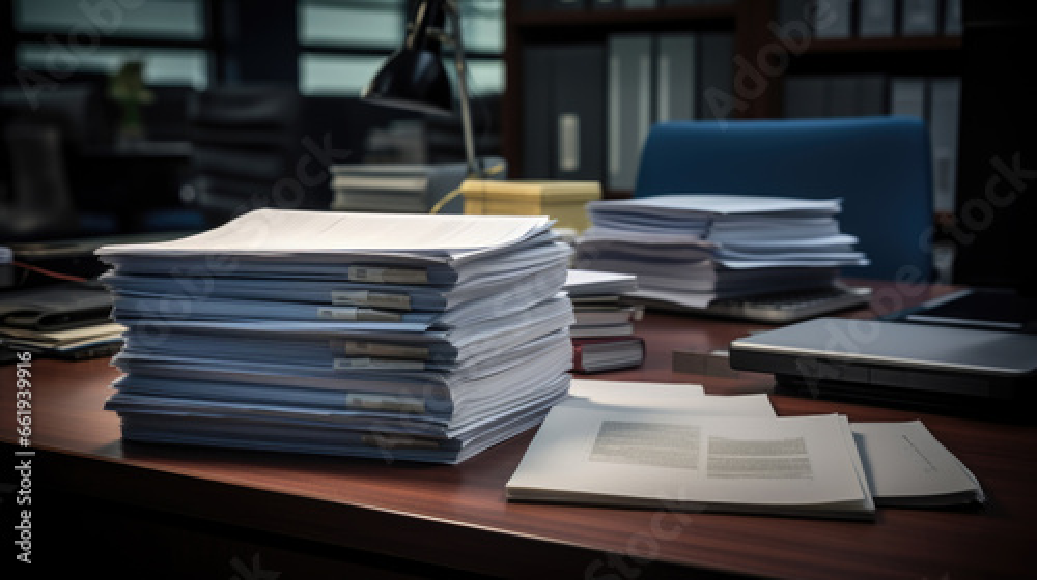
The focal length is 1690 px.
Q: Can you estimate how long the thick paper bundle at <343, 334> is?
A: It's 0.32 m long.
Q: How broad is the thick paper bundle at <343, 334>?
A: That'd be about 0.18 m.
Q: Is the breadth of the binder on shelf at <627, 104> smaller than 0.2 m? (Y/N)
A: Y
